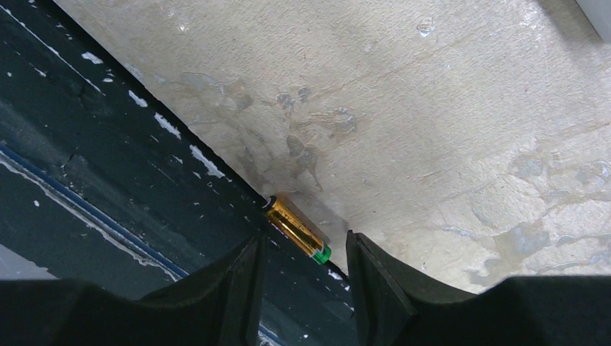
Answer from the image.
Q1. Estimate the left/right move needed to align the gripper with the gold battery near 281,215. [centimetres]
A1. 1.2 centimetres to the left.

